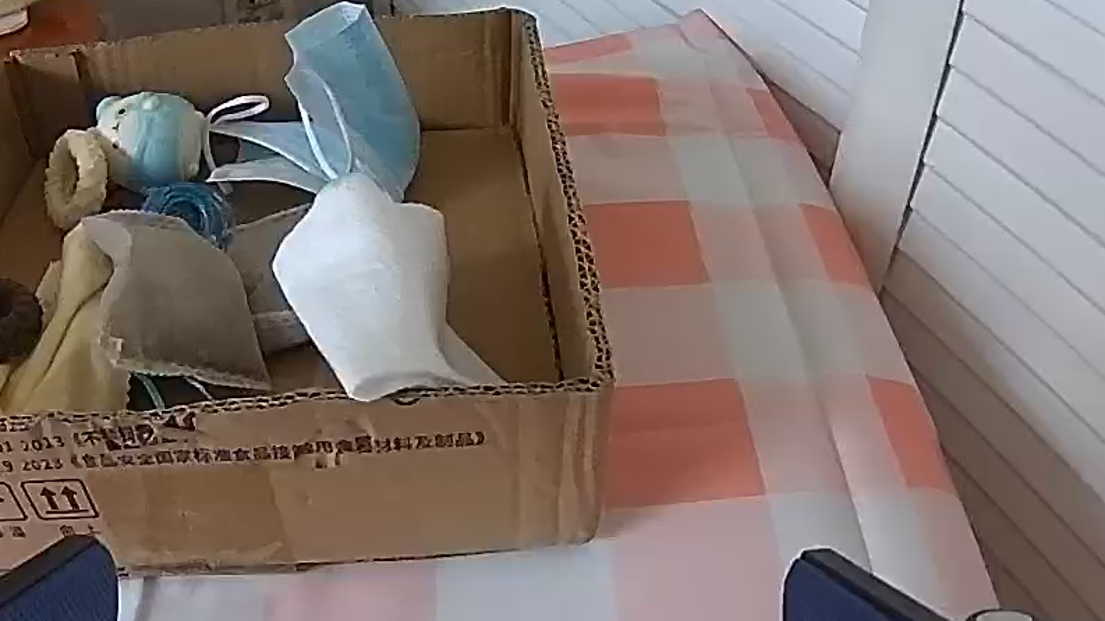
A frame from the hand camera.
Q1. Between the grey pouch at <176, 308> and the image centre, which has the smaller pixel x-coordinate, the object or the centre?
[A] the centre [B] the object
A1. [B] the object

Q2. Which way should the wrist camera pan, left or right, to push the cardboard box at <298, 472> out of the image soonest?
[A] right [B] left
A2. [A] right

